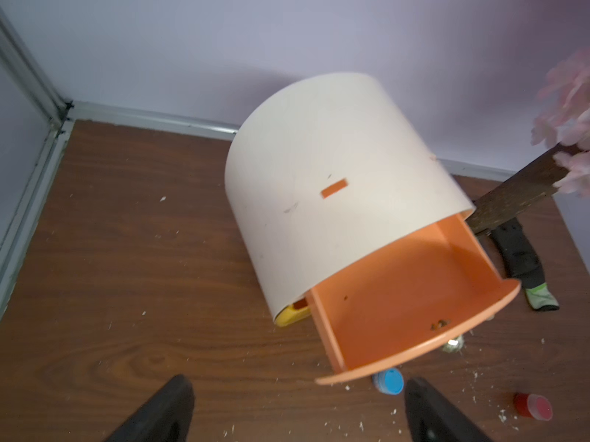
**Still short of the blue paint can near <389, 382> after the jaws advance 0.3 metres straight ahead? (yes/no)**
no

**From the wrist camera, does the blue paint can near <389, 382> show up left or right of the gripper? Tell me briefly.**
right

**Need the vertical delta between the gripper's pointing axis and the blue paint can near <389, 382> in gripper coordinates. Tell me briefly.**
Approximately 0.244 metres down.

